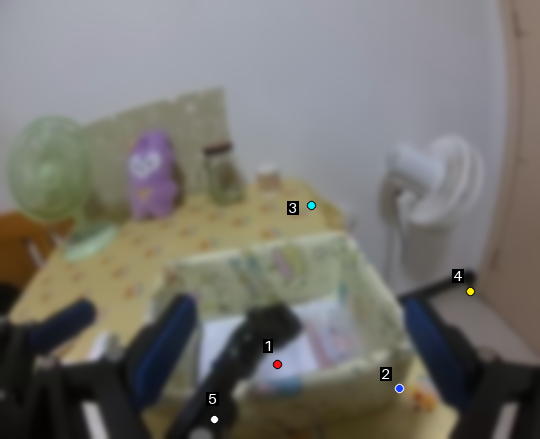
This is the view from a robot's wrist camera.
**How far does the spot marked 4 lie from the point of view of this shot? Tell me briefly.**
I'd estimate 1096 mm.

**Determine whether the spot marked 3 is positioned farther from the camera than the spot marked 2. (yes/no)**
Yes

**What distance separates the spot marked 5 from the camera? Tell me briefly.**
Maybe 74 mm.

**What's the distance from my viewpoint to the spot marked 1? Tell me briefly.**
I'd say 241 mm.

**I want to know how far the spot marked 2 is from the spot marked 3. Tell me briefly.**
442 mm or so.

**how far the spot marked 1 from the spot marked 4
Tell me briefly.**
Estimated: 1369 mm.

